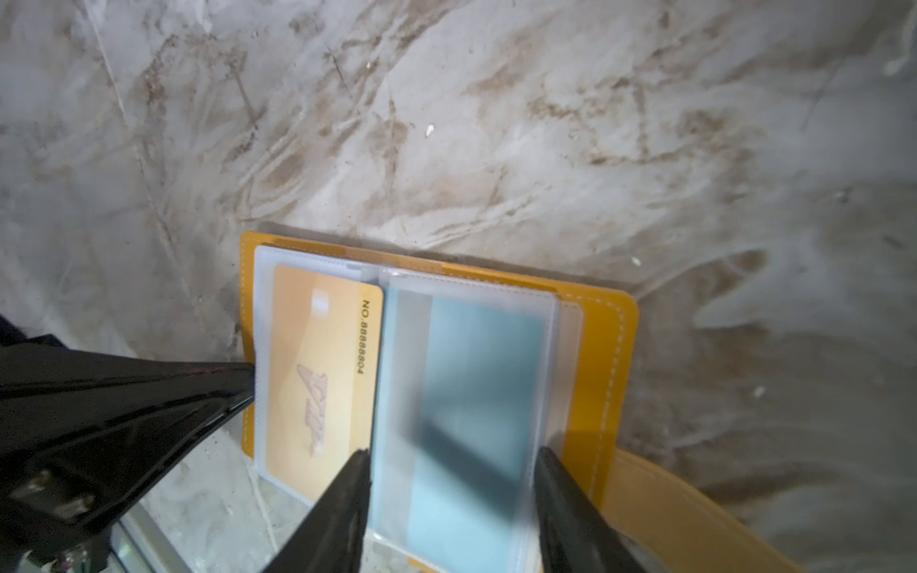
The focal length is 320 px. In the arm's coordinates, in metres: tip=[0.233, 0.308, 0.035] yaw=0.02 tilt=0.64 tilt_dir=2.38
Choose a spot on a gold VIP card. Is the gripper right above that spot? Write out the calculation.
Gold VIP card: pixel (326, 315)
Going straight down, the gripper lands at: (463, 449)
Error right in the picture ≈ -0.053 m
Error up in the picture ≈ 0.039 m
Picture right, in the arm's axes = (cos(yaw), sin(yaw)) = (cos(0.02), sin(0.02)) = (1.000, 0.020)
Picture up, in the arm's axes = (-sin(yaw), cos(yaw)) = (-0.020, 1.000)
Move = error right * picture right + error up * picture up = -0.053 * (1.000, 0.020) + 0.039 * (-0.020, 1.000) = (-0.054, 0.038) m
Target = tip + move = (0.233, 0.308) + (-0.054, 0.038) = (0.179, 0.346) m
Distance to move = sqrt((-0.054)^2 + 0.038^2) = 0.066 m
Lined up (within 0.02 m)? 0.066 >= 0.02, so no
